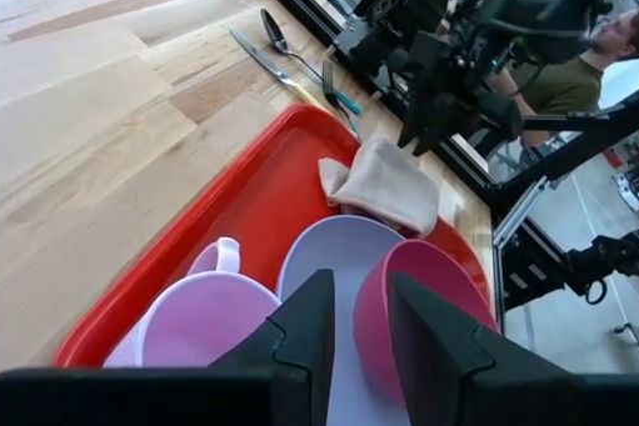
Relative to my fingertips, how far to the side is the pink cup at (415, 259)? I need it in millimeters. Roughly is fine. right: 67 mm
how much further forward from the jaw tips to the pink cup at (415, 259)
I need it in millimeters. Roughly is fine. 241 mm
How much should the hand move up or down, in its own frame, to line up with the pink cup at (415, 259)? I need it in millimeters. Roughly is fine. down: 105 mm
